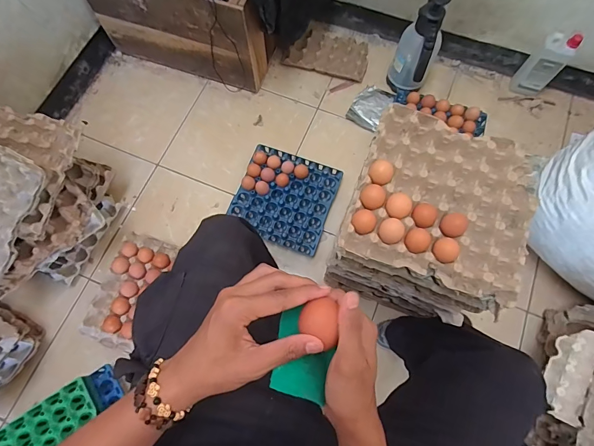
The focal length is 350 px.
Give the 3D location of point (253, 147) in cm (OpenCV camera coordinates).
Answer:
(-14.5, -25.2, 116.6)

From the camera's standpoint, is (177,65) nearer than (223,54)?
No

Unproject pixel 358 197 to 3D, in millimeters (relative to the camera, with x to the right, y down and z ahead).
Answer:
(109, -46, 620)

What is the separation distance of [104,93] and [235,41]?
1.895 feet

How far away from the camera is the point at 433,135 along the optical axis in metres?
0.657

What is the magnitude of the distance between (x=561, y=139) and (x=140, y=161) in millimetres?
1422

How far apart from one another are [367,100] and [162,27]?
27.60 inches

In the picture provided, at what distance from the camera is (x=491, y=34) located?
1155mm

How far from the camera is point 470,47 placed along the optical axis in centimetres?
122.5

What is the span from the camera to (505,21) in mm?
1106

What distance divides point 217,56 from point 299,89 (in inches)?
11.73

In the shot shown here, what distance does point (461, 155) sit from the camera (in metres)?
0.653

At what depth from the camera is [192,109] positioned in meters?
1.222

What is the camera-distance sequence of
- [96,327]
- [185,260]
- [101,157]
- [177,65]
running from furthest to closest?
[177,65] > [101,157] > [96,327] > [185,260]

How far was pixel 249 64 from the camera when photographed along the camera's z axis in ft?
3.643

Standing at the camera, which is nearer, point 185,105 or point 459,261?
point 459,261

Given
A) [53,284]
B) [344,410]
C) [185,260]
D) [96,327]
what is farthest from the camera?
[53,284]

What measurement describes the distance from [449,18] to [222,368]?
51.08 inches

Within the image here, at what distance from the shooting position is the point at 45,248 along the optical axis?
0.870 metres

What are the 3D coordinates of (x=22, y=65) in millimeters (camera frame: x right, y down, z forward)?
(-772, -443, 983)

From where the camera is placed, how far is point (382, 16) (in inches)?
50.14

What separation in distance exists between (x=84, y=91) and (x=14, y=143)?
1.535 ft

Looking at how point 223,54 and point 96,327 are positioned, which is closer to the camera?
point 96,327
